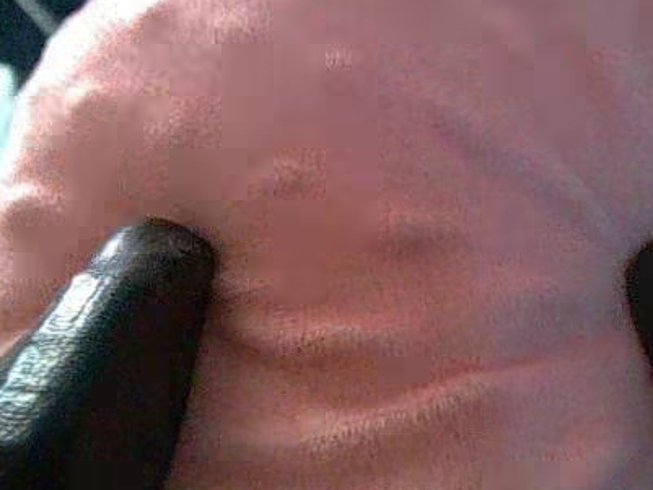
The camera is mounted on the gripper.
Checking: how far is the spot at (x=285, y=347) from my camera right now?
3.6 in
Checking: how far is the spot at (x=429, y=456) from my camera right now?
3.1 in
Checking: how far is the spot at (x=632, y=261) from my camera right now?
3.7 in
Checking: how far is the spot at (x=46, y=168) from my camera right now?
4.4 in
